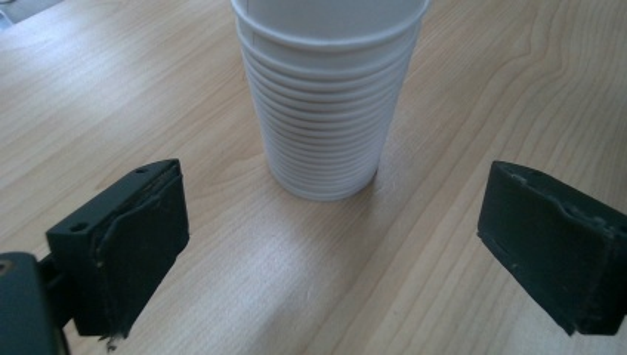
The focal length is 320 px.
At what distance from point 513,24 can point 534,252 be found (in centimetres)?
28.1

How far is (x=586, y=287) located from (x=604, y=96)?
0.806 ft

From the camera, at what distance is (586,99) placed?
9.14 inches

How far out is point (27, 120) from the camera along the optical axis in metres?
0.229

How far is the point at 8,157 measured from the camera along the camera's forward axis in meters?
0.213

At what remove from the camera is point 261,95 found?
13.6 centimetres

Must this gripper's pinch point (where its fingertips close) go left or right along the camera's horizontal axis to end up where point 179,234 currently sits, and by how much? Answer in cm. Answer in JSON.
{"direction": "left", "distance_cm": 4.7}

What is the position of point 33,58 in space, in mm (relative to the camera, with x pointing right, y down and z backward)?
(-231, -98, -262)

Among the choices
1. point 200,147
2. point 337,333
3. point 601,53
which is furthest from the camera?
point 601,53

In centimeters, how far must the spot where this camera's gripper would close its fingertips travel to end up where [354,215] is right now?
7.7

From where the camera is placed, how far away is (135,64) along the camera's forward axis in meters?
0.258

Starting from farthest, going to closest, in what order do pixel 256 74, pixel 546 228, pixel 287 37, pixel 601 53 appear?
pixel 601 53 → pixel 256 74 → pixel 287 37 → pixel 546 228

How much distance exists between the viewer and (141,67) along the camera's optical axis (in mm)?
256

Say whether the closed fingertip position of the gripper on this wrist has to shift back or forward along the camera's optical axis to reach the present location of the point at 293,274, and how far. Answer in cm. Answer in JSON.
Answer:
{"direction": "forward", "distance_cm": 5.8}

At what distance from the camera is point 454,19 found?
11.11 inches

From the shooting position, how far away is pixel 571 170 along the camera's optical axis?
0.202 m

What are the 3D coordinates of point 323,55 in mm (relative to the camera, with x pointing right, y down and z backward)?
(3, -40, -105)

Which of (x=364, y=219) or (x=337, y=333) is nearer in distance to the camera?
(x=337, y=333)

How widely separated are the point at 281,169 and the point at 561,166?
178 millimetres

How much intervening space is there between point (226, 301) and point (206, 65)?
182 millimetres

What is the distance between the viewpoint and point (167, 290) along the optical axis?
16.8cm

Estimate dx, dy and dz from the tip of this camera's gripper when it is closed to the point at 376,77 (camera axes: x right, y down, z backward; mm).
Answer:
(13, -44, -4)

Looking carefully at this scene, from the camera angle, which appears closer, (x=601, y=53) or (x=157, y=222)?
(x=157, y=222)

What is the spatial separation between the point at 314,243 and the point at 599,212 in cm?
13.2

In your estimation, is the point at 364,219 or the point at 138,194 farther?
the point at 364,219

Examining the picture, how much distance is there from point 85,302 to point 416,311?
144mm

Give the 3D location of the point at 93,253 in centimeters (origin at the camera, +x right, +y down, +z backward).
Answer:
(-4.2, 1.5, -6.2)
